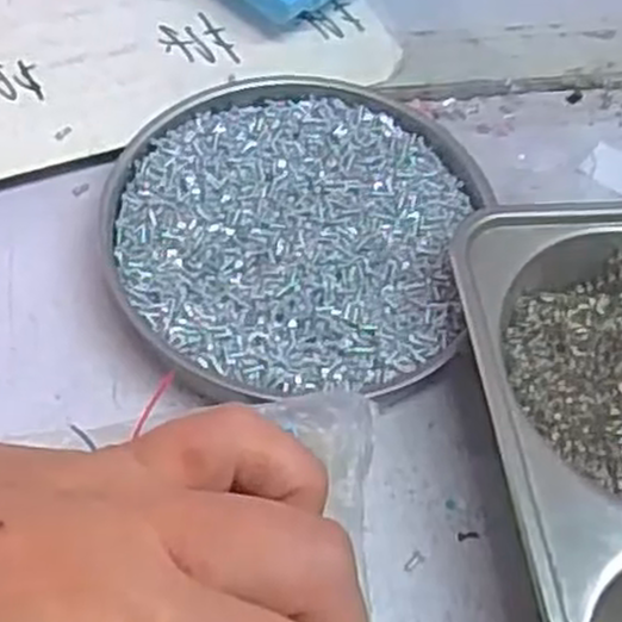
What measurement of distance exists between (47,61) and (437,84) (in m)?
0.16

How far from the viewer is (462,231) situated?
315mm

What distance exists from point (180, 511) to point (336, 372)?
134 mm

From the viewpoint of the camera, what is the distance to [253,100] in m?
0.36

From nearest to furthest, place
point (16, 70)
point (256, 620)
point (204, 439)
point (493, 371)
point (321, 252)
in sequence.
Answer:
1. point (256, 620)
2. point (204, 439)
3. point (493, 371)
4. point (321, 252)
5. point (16, 70)

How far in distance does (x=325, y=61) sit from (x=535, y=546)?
0.22m

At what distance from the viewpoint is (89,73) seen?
382mm

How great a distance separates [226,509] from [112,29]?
274mm

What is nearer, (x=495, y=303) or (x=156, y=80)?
(x=495, y=303)

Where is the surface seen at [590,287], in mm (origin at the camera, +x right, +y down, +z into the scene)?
(96, -8, 329)

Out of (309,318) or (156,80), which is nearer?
(309,318)

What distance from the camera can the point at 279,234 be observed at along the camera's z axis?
339mm

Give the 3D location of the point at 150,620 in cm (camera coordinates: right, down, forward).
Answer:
(-2.7, 5.1, 16.2)

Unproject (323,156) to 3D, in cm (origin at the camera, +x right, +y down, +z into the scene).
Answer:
(0.5, -5.8, 35.4)

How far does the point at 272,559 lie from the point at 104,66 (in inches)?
10.46

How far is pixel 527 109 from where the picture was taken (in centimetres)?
40.1

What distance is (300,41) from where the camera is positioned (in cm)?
40.3

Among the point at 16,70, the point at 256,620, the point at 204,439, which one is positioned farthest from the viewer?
the point at 16,70

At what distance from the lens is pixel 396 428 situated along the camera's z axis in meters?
0.32

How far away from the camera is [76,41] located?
1.279ft

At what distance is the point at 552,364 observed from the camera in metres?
0.31

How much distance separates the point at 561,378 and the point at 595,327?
2.5 centimetres

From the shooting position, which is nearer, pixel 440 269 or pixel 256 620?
pixel 256 620
